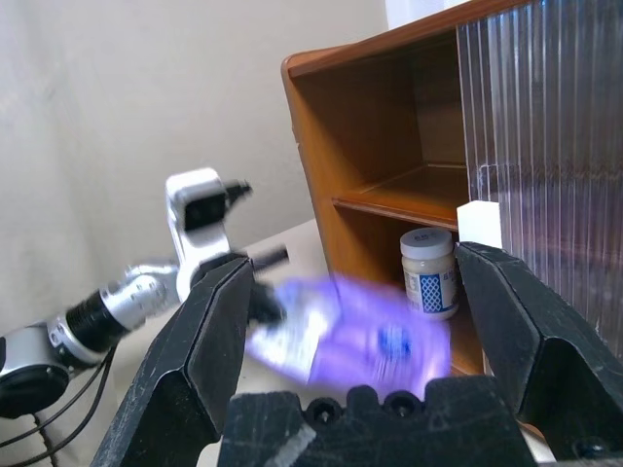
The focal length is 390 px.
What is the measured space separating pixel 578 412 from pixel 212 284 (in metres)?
0.08

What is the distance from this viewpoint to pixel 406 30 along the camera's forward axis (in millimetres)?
229

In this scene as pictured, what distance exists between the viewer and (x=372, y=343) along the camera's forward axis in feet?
0.80

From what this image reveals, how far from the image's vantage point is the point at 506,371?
0.08 metres

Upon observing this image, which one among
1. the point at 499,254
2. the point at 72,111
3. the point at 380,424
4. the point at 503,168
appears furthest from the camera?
the point at 72,111

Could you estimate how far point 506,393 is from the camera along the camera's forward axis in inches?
2.97

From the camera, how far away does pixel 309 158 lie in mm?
358

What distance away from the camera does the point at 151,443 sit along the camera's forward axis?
62mm

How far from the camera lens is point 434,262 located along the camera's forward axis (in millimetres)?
344

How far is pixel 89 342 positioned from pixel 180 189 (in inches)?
6.77

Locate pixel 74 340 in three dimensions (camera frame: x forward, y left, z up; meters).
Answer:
(0.339, 0.210, -0.096)

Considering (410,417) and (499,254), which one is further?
(499,254)

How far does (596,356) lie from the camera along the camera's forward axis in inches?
2.43

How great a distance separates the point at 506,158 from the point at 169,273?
284 millimetres

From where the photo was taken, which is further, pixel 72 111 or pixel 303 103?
pixel 72 111

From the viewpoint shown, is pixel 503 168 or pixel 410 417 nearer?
pixel 410 417

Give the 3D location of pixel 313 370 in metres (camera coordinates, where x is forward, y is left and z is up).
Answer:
(0.243, -0.003, -0.087)

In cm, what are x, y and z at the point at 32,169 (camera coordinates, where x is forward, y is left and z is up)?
(59.8, 43.7, 10.1)

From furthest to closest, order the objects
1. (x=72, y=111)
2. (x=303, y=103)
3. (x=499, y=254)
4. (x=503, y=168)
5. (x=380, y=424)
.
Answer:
1. (x=72, y=111)
2. (x=303, y=103)
3. (x=503, y=168)
4. (x=499, y=254)
5. (x=380, y=424)

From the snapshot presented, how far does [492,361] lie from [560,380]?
0.064 feet

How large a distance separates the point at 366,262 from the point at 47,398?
32.5 centimetres

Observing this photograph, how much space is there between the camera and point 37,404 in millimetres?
323
